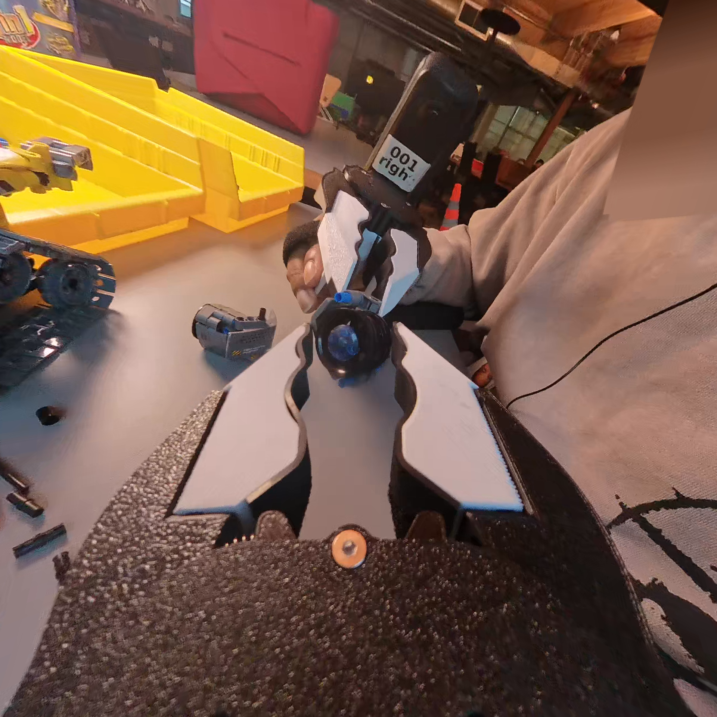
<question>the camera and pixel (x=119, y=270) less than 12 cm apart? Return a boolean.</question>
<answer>false</answer>
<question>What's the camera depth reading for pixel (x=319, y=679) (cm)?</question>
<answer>That's 3.9 cm.</answer>
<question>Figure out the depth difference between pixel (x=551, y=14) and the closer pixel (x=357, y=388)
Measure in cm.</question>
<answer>Close to 430.3 cm.</answer>
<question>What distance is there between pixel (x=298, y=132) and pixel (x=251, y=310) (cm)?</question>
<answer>The distance is about 83.9 cm.</answer>
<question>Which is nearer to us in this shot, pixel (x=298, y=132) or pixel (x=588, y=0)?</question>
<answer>I'd say pixel (x=298, y=132).</answer>
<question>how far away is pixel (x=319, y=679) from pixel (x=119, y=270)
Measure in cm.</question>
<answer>The distance is about 35.1 cm.</answer>
